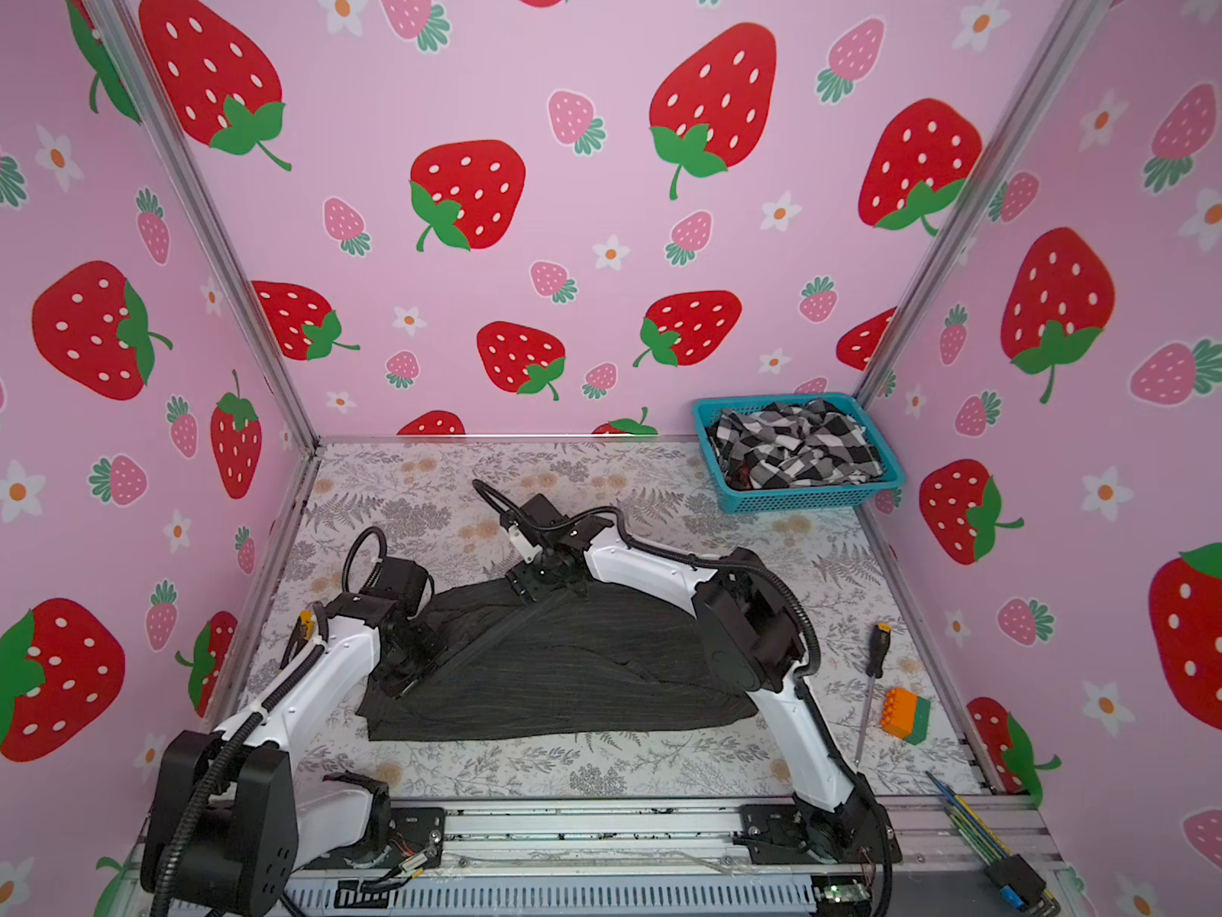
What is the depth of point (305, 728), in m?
0.49
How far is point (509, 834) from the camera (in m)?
0.77
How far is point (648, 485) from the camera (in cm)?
115.7
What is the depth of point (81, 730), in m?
0.66
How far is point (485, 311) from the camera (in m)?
1.04
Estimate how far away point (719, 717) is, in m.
0.82
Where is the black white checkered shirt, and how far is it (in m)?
(761, 448), 1.079 m
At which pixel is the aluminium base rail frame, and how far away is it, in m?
(706, 858), 0.745 m
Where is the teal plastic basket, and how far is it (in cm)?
(705, 410), 115.8 cm
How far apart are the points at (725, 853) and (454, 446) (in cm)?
87.9
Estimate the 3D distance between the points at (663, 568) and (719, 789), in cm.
39.0
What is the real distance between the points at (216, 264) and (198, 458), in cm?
32.4
